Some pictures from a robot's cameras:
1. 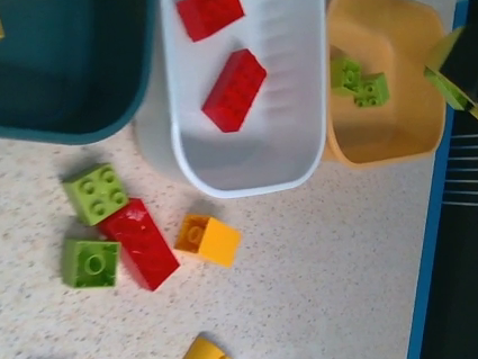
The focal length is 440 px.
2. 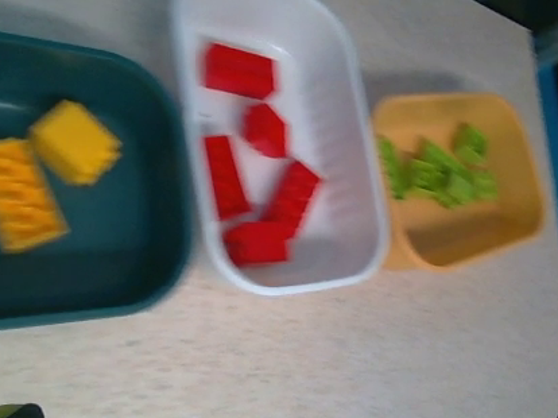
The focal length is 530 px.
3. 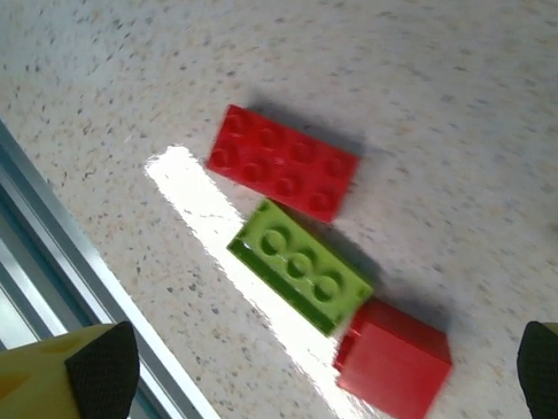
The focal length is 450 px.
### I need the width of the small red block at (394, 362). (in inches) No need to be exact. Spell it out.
Two inches.

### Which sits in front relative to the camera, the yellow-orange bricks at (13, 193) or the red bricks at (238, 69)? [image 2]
The yellow-orange bricks.

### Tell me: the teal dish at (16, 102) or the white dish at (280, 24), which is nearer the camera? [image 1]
The teal dish.

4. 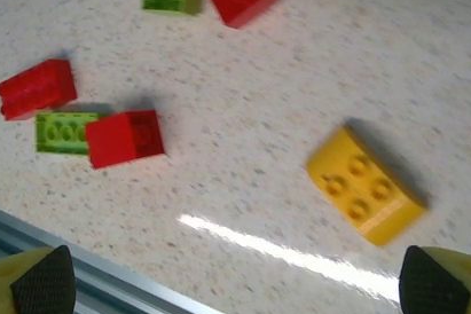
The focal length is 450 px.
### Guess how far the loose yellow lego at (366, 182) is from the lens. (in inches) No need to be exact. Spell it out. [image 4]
Nine inches.

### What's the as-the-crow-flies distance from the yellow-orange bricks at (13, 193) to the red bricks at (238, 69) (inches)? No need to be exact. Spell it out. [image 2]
Eight inches.

